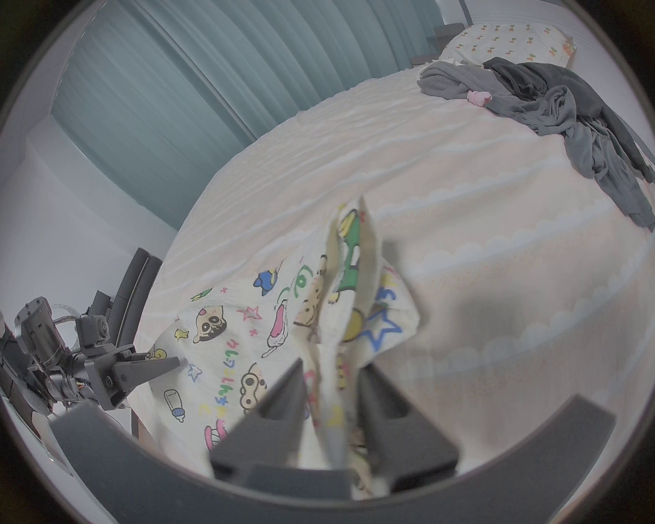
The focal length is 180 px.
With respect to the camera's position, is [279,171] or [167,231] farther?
[167,231]

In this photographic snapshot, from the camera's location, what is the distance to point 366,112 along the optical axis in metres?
0.374

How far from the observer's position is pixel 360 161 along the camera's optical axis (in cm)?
25.0

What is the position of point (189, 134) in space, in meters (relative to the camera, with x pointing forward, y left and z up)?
(1.035, 1.155, 1.080)

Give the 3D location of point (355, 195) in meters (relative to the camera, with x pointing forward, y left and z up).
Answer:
(0.211, -0.036, 0.084)

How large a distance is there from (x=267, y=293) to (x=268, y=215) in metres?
0.189

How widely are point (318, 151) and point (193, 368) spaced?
42.4cm

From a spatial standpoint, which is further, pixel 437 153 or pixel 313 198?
pixel 313 198

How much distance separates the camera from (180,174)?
4.374ft

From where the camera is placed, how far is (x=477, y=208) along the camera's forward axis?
5.12 inches

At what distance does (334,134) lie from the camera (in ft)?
1.216

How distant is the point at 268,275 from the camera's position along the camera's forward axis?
0.167m

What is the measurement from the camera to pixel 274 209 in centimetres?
30.1

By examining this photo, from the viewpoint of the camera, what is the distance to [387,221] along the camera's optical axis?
0.170 metres

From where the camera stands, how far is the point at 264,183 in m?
0.410

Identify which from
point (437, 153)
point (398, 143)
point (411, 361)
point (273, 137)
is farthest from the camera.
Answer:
point (273, 137)

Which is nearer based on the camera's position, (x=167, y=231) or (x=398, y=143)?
(x=398, y=143)

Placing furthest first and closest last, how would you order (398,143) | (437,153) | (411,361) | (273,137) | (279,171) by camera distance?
(273,137)
(279,171)
(398,143)
(437,153)
(411,361)

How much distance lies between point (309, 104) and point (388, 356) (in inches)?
59.19

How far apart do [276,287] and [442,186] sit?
7.78 inches

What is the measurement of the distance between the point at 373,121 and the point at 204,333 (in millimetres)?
473

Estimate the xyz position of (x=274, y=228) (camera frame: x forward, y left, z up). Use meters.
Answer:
(0.268, 0.083, 0.055)

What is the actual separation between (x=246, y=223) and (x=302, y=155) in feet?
0.717
